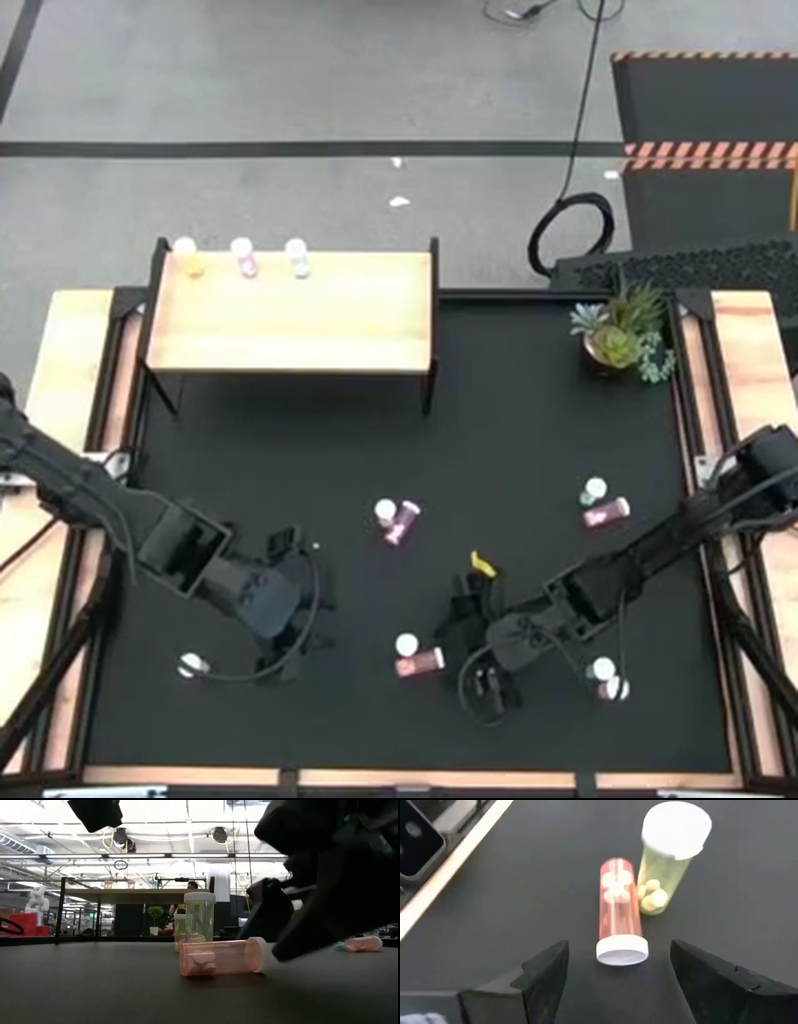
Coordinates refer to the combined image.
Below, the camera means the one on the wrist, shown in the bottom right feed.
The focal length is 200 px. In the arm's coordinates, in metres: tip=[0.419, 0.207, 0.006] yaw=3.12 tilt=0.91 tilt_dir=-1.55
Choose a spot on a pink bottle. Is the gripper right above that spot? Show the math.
Pink bottle: at (619, 911)
Spot straight below the gripper: (619, 947)
Gap right in the image: about 0.001 m
Gap up in the image: about 0.016 m
Image right, in the arm's axes = (cos(yaw), sin(yaw)) = (cos(3.12), sin(3.12)) = (-1.000, 0.022)
Image up, in the arm's axes = (-sin(yaw), cos(yaw)) = (-0.022, -1.000)
Move = gap right * image right + gap up * image up = 0.001 * (-1.000, 0.022) + 0.016 * (-0.022, -1.000) = (-0.001, -0.016) m
Target = tip + move = (0.419, 0.207) + (-0.001, -0.016) = (0.418, 0.191) m
Length of the move = sqrt((-0.001)^2 + (-0.016)^2) = 0.016 m
Lined up (within 0.02 m)? 0.016 < 0.02, so yes
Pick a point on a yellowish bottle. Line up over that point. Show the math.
Yellowish bottle: at (668, 857)
Spot straight below the gripper: (619, 947)
Gap right in the image: about 0.020 m
Gap up in the image: about 0.023 m
Image right, in the arm's axes = (cos(yaw), sin(yaw)) = (cos(3.12), sin(3.12)) = (-1.000, 0.022)
Image up, in the arm's axes = (-sin(yaw), cos(yaw)) = (-0.022, -1.000)
Move = gap right * image right + gap up * image up = 0.020 * (-1.000, 0.022) + 0.023 * (-0.022, -1.000) = (-0.021, -0.023) m
Target = tip + move = (0.419, 0.207) + (-0.021, -0.023) = (0.398, 0.184) m
Length of the move = sqrt((-0.021)^2 + (-0.023)^2) = 0.031 m
Lined up before moving (within 0.02 m)? 0.031 >= 0.02, so no
